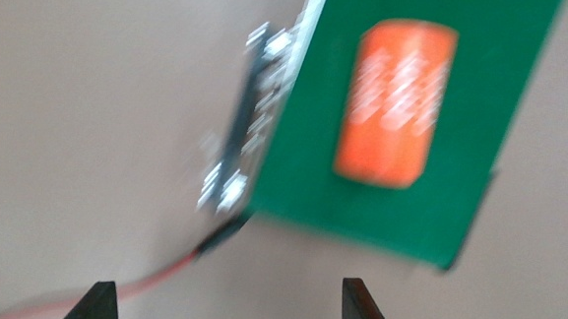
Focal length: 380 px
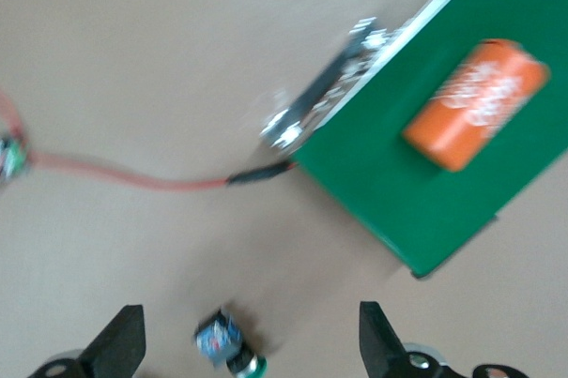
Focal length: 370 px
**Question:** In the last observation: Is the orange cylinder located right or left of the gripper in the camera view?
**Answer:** Right.

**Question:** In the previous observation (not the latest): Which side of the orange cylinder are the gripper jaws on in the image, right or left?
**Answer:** Left.

